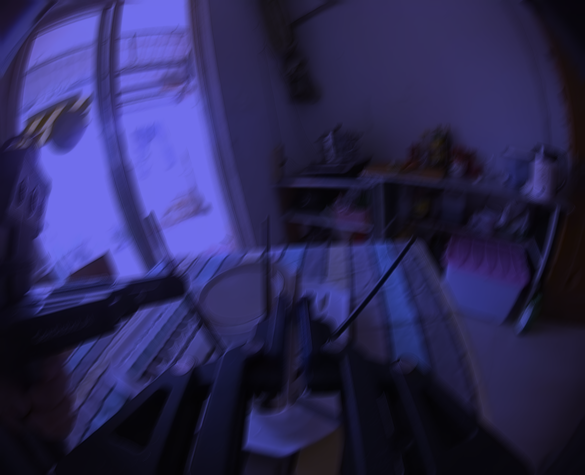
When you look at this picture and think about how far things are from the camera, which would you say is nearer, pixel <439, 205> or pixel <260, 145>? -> That would be pixel <439, 205>.
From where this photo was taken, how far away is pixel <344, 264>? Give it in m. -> About 0.46 meters from the camera.
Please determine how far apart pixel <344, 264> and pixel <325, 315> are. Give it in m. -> Around 0.16 meters.
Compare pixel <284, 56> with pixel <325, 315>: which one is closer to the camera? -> Pixel <325, 315>, it seems.
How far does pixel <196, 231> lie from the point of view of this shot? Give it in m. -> About 2.74 meters.
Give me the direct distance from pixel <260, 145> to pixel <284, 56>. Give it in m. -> Just about 0.82 meters.
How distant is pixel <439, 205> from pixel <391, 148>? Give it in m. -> Looks like 0.50 meters.
